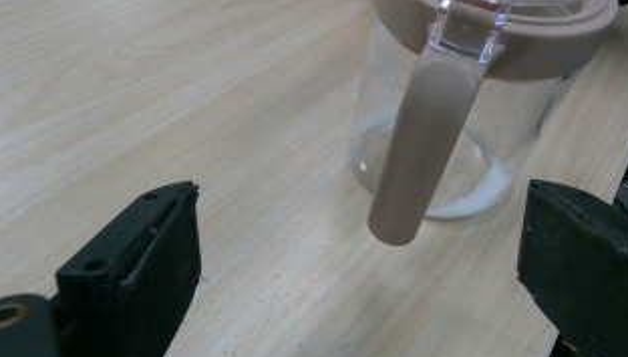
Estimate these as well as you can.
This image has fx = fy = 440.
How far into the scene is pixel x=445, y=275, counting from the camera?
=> 17 cm
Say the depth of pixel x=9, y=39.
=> 25 cm
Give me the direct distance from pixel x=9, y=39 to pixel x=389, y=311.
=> 26 cm
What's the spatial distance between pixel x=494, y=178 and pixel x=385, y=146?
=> 5 cm
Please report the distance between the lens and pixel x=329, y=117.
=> 23 cm
